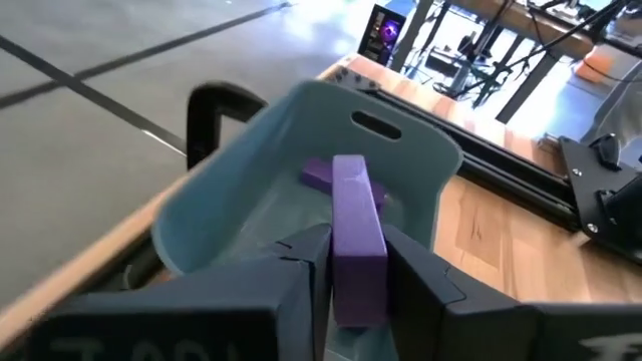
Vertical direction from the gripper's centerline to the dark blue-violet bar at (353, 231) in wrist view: Up.
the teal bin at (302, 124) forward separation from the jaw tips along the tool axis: 17.7 cm.
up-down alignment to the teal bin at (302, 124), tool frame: 0.9 cm up.
